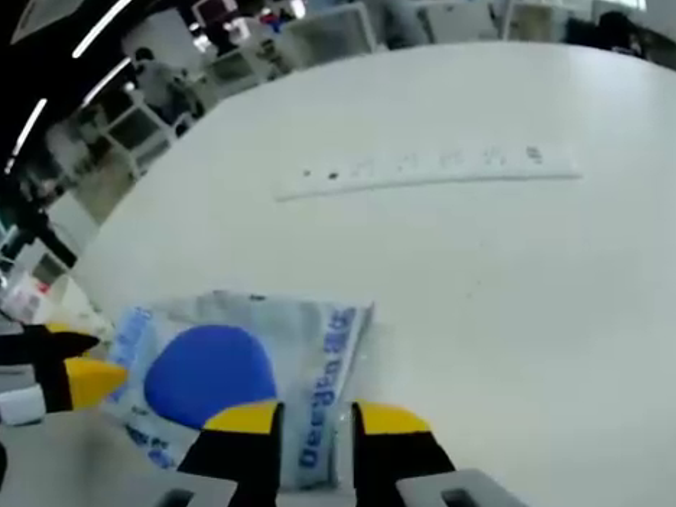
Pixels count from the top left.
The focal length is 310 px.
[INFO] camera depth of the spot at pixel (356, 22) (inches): 48.2
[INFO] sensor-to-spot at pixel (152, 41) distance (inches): 131.1
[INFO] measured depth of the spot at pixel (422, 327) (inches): 6.5
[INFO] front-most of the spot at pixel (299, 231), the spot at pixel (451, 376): spot at pixel (451, 376)
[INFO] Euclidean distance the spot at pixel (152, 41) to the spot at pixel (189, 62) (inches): 31.8
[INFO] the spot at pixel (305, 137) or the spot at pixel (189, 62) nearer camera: spot at pixel (305, 137)
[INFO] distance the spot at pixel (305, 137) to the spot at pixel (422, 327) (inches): 12.4
